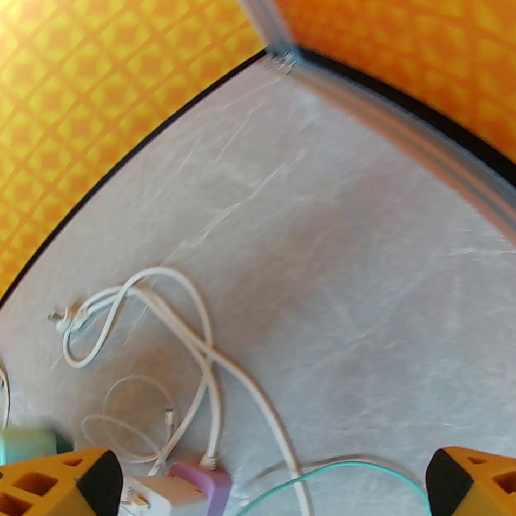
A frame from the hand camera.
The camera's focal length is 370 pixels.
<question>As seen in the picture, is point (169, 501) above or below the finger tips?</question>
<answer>Below.</answer>
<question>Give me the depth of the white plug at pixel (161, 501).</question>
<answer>0.217 meters.</answer>
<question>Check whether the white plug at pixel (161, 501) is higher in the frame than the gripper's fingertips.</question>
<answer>No.</answer>
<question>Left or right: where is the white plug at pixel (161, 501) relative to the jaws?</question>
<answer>Left.</answer>
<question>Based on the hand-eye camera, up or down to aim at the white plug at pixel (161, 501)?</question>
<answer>Down.</answer>
